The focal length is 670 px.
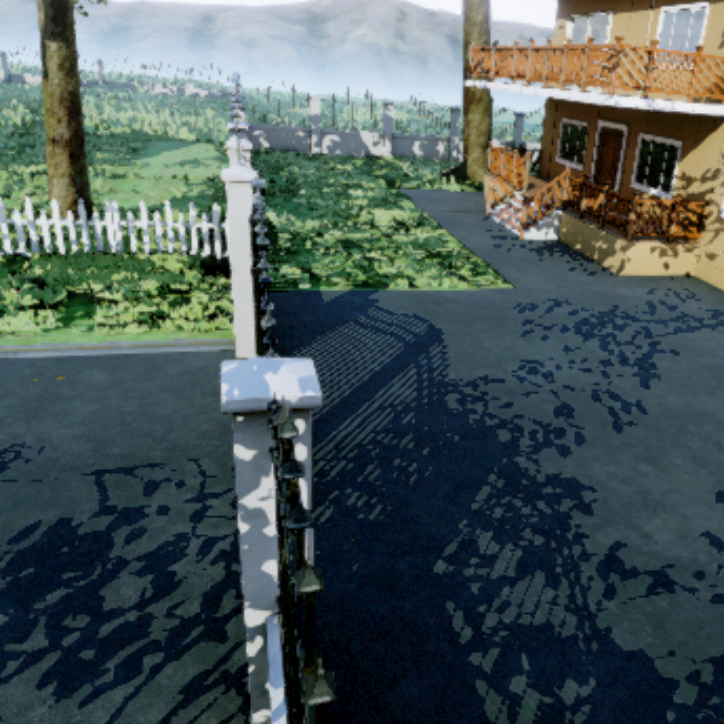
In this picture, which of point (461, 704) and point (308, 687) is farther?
point (461, 704)

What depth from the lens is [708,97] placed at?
14213 mm

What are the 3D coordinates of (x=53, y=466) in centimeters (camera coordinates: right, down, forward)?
(-293, 102, 724)

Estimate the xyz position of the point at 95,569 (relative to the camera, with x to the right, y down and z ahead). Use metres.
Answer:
(-2.06, 1.65, 5.83)

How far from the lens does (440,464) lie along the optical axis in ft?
24.0

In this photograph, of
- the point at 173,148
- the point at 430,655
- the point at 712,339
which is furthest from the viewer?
the point at 173,148

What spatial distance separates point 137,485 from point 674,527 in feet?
17.1

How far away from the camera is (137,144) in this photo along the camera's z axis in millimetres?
28167

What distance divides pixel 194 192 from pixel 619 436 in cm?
1588

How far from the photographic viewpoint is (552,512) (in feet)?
21.2

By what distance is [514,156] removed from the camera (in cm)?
2081

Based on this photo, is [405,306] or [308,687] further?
[405,306]

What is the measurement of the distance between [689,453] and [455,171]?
2090cm

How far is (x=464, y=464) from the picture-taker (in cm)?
730

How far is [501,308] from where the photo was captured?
12.3 m

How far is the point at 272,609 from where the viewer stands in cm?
367

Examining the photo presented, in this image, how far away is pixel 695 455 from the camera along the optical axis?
7.43 metres

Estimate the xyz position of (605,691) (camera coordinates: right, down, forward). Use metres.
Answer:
(1.72, 2.33, 4.52)

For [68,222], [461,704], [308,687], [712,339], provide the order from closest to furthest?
[308,687]
[461,704]
[712,339]
[68,222]

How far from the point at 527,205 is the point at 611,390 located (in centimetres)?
1127

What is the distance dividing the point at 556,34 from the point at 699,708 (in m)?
22.3

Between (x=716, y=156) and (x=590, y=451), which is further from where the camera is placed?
(x=716, y=156)

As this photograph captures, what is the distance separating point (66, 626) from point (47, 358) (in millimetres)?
5235
